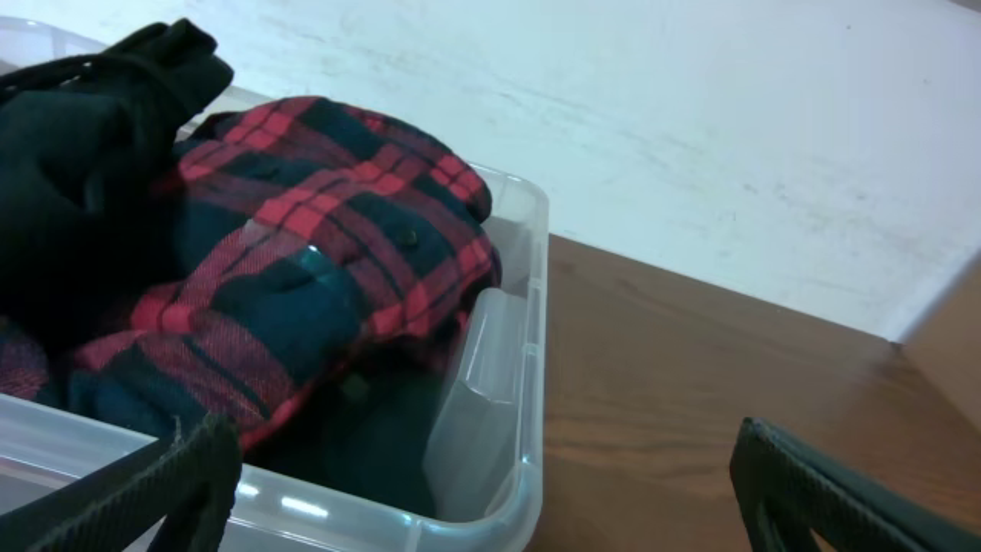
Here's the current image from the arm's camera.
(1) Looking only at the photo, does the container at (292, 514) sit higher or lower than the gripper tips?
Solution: lower
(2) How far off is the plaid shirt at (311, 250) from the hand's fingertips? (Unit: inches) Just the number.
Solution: 5.0
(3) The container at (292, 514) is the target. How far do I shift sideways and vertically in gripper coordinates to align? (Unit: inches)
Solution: left: 1.7, down: 1.0
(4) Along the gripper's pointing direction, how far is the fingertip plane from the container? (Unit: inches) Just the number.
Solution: 0.3
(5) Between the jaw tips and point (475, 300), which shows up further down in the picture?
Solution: the jaw tips
